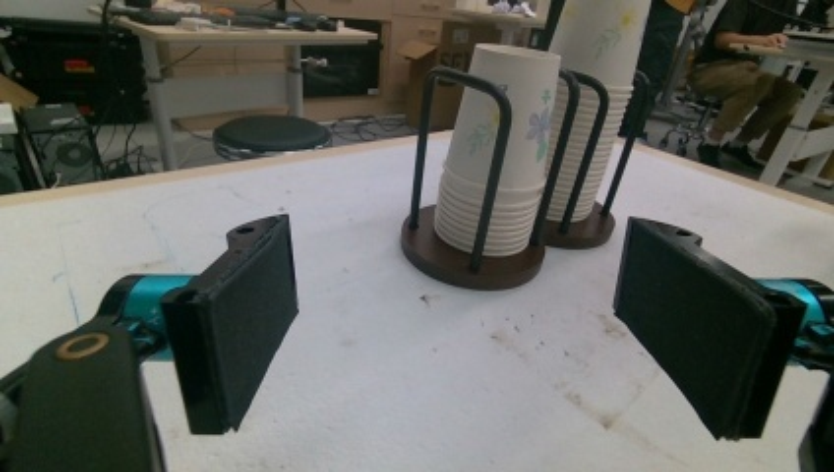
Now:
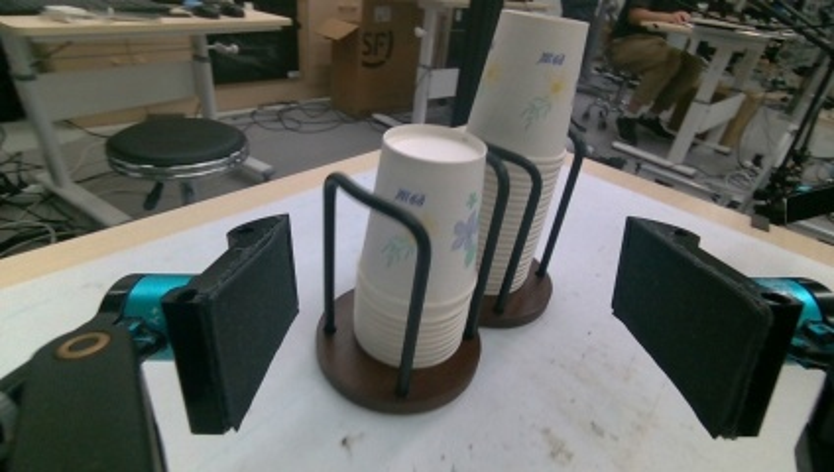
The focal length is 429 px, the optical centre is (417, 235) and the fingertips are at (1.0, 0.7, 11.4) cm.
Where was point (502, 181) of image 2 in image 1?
[573, 91]
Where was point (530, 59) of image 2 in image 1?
out of view
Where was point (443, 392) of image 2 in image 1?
[510, 275]
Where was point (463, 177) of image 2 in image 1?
[540, 73]
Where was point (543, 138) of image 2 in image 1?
[612, 68]
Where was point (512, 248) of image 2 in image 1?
[575, 174]
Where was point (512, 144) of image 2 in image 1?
[583, 70]
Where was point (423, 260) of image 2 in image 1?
[503, 135]
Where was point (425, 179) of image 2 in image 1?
[508, 71]
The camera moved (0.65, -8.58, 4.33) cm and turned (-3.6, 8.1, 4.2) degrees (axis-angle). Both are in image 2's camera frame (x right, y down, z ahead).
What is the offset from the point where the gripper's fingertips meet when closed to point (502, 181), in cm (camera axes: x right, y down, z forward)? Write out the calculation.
Same point in image 1: (573, 91)
Lens distortion: small
Without the rotation = (573, 91) rotated by (3.6, -8.1, -4.2) degrees = (499, 58)
Parallax in y = 58 - 181 = -123 px
Pixels from centre = 58 - 235 = -177 px
Depth = (focal length * move down - pixels from centre * move ahead) / parallax = (429 * (-8.58) - (-177) * 4.33) / (-123) = (-3680.82 - (-766.41)) / (-123) = -2914.41 / (-123) = 23.7 cm
Right of the camera = (x - centre x) * depth / focal length = (502 - 417) * 23.7 / 429 = 4.7 cm
Down from the camera = (y - centre y) * depth / focal length = (181 - 235) * 23.7 / 429 = -3.0 cm
From the fingertips = (right, down, depth) - fingertips = (4.7, -3.0, 23.7) - (1.0, 0.7, 11.4) = (3.7, -3.7, 12.3) cm
Would the fingertips close on that exact spot? no
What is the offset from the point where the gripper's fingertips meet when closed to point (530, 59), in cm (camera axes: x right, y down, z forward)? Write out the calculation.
Same point in image 1: out of view, so can't triangulate
Depth by eye ≈ 24.5 cm
Right of the camera = (x - centre x) * depth / focal length = (530 - 417) * 24.5 / 429 = 6.5 cm
Down from the camera = (y - centre y) * depth / focal length = (59 - 235) * 24.5 / 429 = -10.1 cm
From the fingertips = (right, down, depth) - fingertips = (6.5, -10.1, 24.5) - (1.0, 0.7, 11.4) = (5.5, -10.8, 13.1) cm
Would the fingertips close on that exact spot? no
